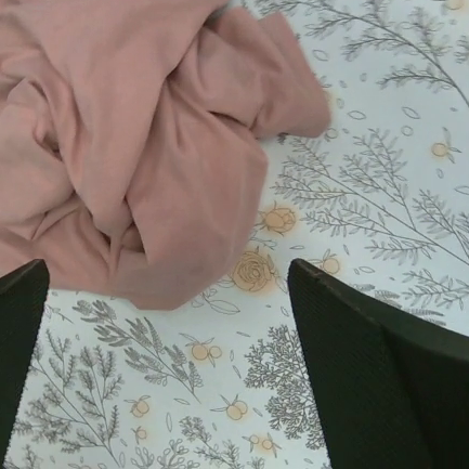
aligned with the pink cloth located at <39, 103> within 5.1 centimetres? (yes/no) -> no
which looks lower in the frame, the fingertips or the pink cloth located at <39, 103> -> the fingertips
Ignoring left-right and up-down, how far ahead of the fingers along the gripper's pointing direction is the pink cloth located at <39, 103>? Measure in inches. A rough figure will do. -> 5
